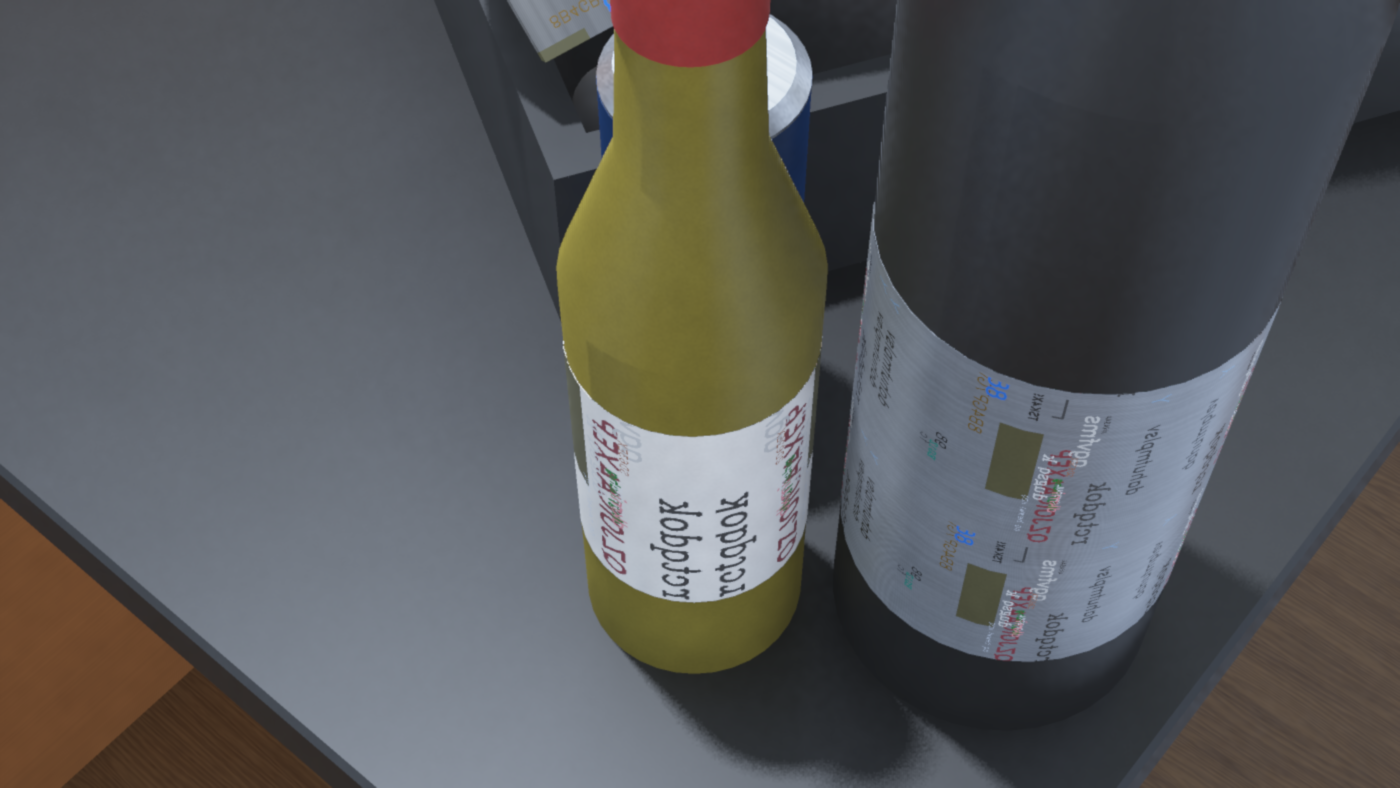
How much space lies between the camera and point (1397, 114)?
630mm

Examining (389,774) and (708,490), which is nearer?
(708,490)

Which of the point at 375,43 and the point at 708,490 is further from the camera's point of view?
the point at 375,43

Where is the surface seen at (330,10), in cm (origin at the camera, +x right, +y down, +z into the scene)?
(-13.0, -13.5, 66.0)

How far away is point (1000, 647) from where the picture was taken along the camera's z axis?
0.46 metres

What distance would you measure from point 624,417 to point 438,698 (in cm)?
12.9

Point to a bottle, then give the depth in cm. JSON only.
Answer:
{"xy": [692, 345], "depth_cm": 39.3}

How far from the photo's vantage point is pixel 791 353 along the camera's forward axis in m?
0.41

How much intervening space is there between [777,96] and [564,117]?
0.10 metres

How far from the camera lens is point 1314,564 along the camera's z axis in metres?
1.59

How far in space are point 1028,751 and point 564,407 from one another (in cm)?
16.9

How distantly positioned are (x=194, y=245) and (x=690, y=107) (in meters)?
0.29

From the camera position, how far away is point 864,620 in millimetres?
495

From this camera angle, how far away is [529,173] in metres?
0.56

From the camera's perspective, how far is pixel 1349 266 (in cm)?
59.2

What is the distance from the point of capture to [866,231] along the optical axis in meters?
0.58

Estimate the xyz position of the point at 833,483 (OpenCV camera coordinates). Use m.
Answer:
(0.039, 0.026, 0.546)

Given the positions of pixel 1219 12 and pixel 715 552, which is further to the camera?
pixel 715 552
